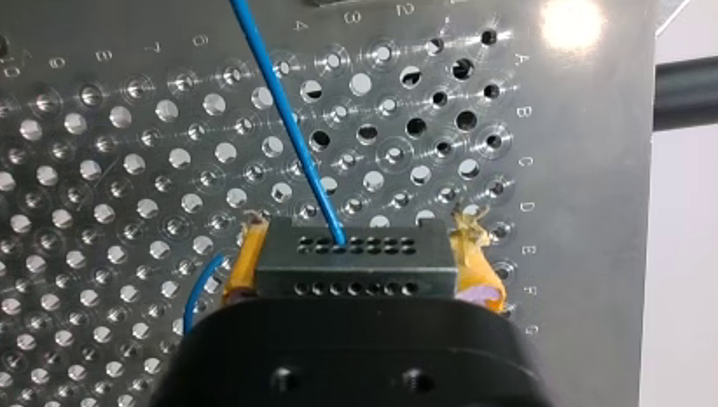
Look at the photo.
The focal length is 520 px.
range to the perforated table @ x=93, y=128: 0.23 m
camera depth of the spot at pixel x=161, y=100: 0.22 m
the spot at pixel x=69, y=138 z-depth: 0.23 m
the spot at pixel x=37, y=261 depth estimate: 0.25 m
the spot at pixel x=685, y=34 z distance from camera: 0.24 m
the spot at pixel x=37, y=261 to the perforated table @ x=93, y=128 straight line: 0.07 m
